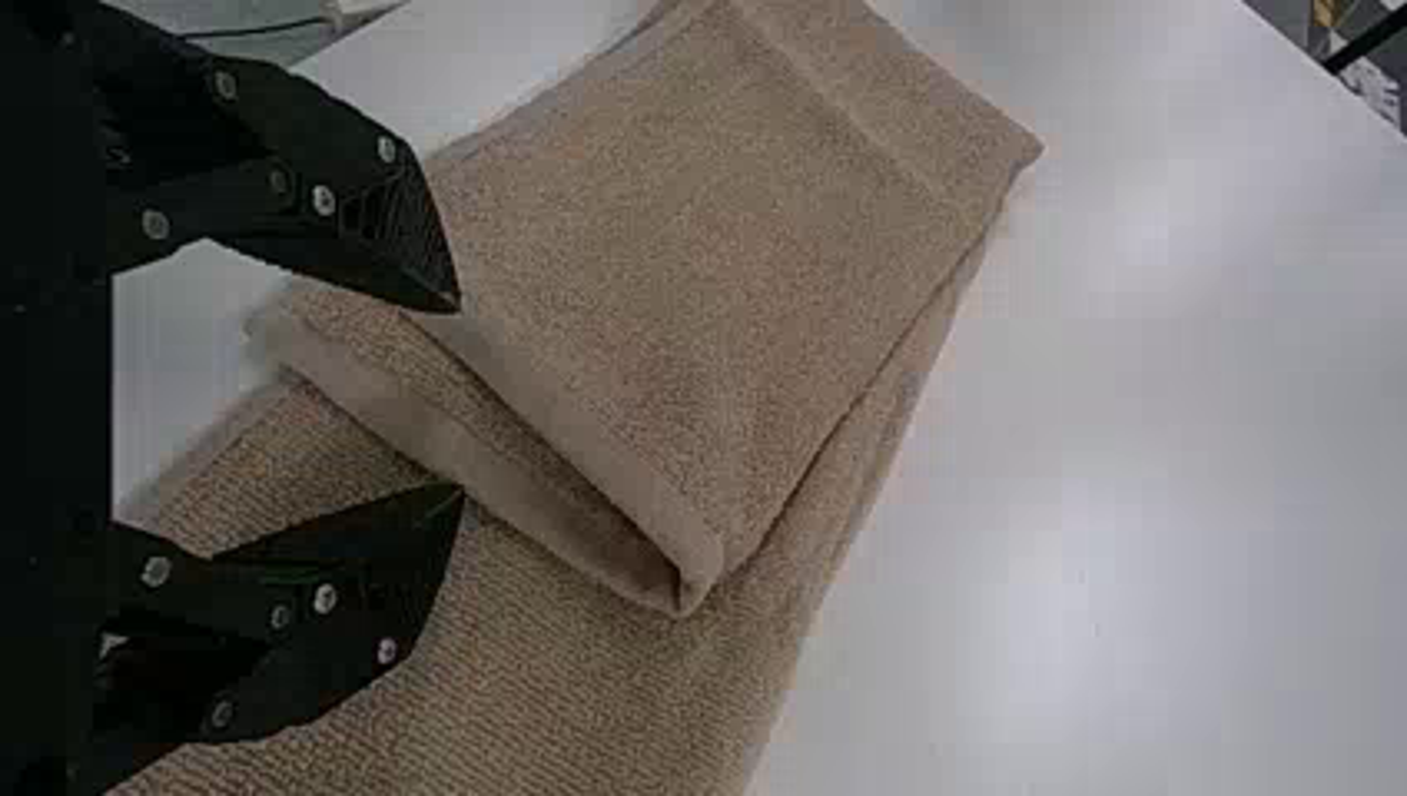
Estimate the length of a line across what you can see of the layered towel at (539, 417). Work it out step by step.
Real size ≈ 18.9 cm
Edge pixels: (279, 298), (841, 555)
Size in the image = √((841 − 279)² + (555 − 298)²) = 618 px
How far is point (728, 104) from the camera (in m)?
0.312
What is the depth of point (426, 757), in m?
0.174
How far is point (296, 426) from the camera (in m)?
0.195
